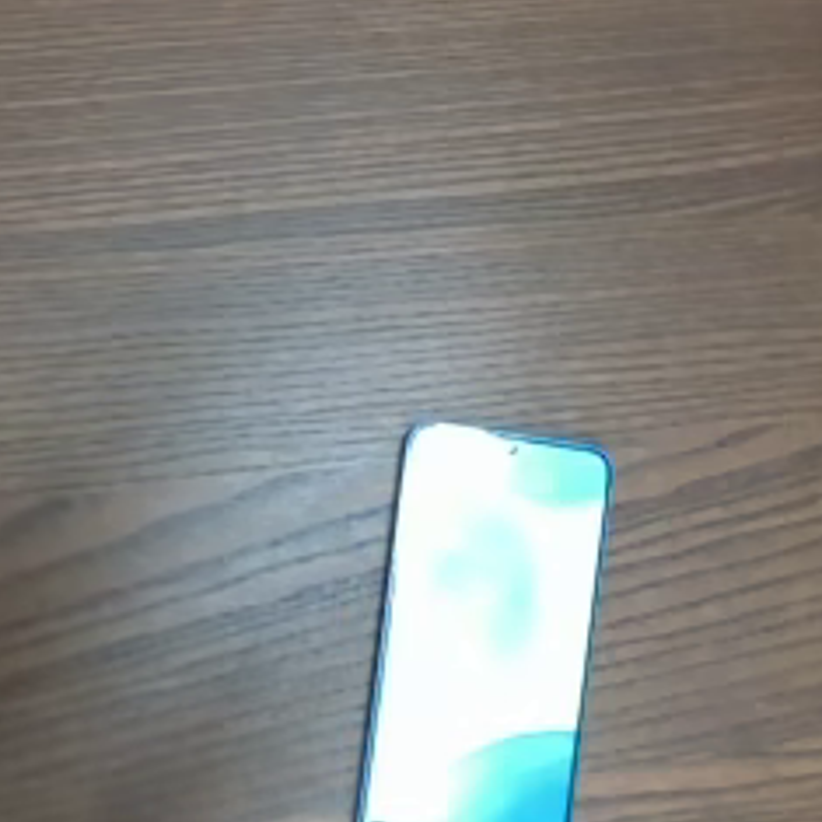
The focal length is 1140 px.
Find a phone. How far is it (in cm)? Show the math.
Pixel: (501, 494)
Edge pixels: (384, 646), (585, 670)
Size in pixels = sqrt((585 - 384)^2 + (670 - 646)^2) = 202 px
True size: about 7.3 cm
Distance from the camera = focal length * true size / size in pixels = 1140 * 7.3 / 202 = 41.2 cm
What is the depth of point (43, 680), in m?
0.39
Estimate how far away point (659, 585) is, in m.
0.42
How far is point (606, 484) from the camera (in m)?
0.41
